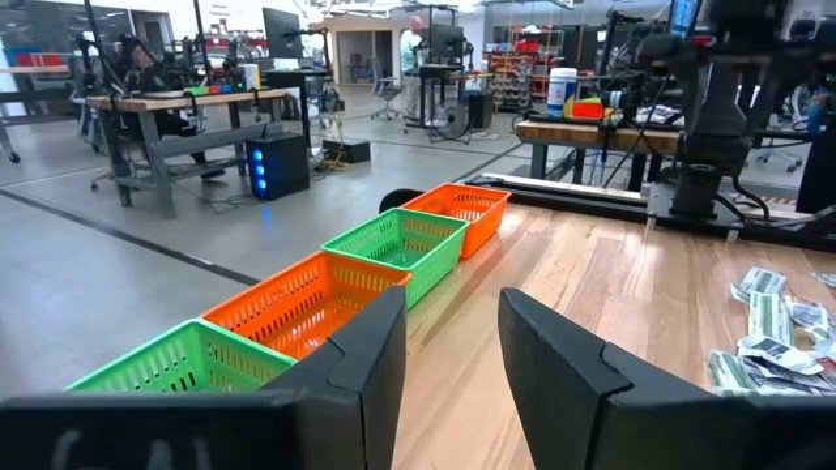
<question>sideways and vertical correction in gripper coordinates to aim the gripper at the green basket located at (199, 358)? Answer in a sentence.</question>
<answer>The in-plane displacement from the gripper axis to the green basket located at (199, 358) amounts to 181 millimeters left and 141 millimeters down.</answer>
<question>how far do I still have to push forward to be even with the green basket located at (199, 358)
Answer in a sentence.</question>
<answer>The remaining forward travel before the fingers are even with the green basket located at (199, 358) is 175 millimeters.</answer>
